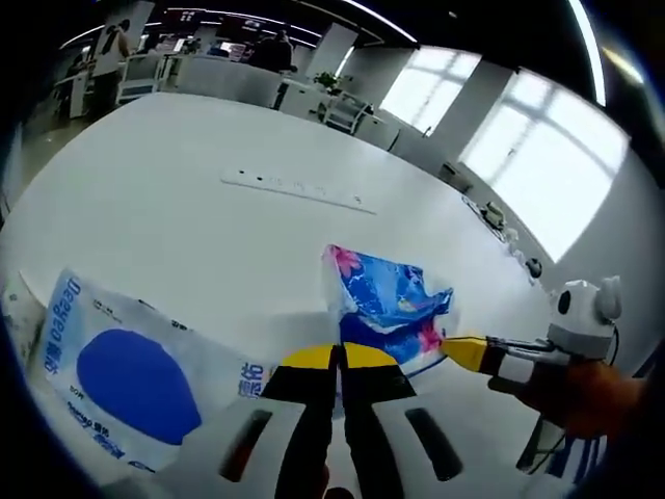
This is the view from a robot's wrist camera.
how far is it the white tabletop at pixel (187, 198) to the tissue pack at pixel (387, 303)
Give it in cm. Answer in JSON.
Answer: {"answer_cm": 26.5}
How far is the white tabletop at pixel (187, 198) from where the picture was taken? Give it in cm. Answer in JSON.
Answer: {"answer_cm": 23.0}
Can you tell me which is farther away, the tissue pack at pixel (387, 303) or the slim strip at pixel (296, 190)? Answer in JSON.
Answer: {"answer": "slim strip"}
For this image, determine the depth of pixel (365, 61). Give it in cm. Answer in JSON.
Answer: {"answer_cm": 419.7}
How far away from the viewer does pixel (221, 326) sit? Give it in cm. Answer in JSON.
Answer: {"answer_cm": 15.7}
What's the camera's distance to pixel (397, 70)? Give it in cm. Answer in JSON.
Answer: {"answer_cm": 328.1}
